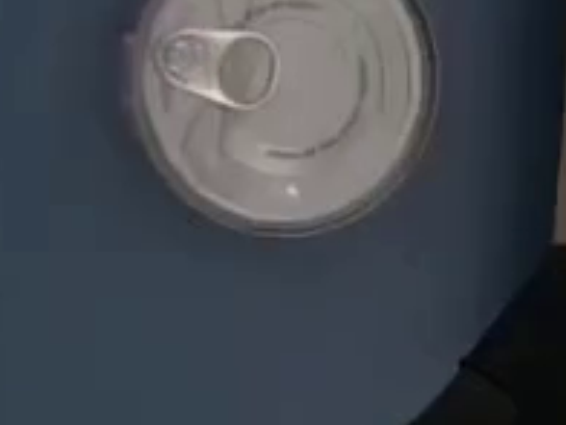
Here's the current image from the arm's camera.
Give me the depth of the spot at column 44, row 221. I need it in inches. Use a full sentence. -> The distance between the lens and the spot at column 44, row 221 is 11.1 inches.
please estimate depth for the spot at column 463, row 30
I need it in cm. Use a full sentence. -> Relative to the camera, the spot at column 463, row 30 sits at a depth of 30.7 centimetres.
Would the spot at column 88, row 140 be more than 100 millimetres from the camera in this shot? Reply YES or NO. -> YES
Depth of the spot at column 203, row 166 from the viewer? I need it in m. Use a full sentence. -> In this image, the depth of the spot at column 203, row 166 is roughly 0.264 metres.
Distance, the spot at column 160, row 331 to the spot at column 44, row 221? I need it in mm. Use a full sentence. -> The spot at column 44, row 221 lies at a distance from the spot at column 160, row 331 of about 46 millimetres.
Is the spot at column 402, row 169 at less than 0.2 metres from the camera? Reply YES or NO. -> NO
